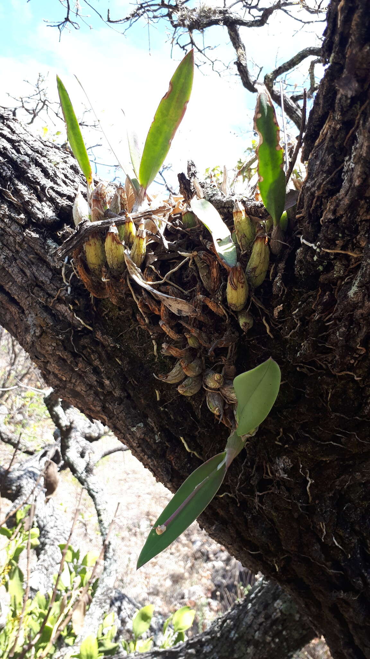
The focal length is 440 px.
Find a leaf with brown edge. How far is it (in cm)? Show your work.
Position in the image: (167, 120)
Endpoints: (142, 186), (192, 51)
Span in the image = √((192 - 142)² + (186 - 51)²) = 144 px
Physical span ≈ 12.8 cm
Depth = focal length · physical span / span in the image = 440 · 12.8 / 144 = 39.1 cm
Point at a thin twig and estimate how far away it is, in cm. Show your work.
Position in the image: (298, 140)
Endpoints: (287, 184), (305, 89)
Span in the image = √((305 - 287)² + (184 - 89)²) = 97 px
Physical span ≈ 7.5 cm
Depth = focal length · physical span / span in the image = 440 · 7.5 / 97 = 34.0 cm
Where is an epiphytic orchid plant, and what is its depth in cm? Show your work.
Position in the image: (136, 184)
Endpoints: (88, 285), (191, 50)
Span in the image = √((191 - 88)² + (285 - 50)²) = 257 px
Physical span ≈ 23.2 cm
Depth = focal length · physical span / span in the image = 440 · 23.2 / 257 = 39.7 cm
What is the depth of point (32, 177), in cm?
47.1
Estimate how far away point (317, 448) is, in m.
0.384
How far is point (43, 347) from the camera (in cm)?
44.7
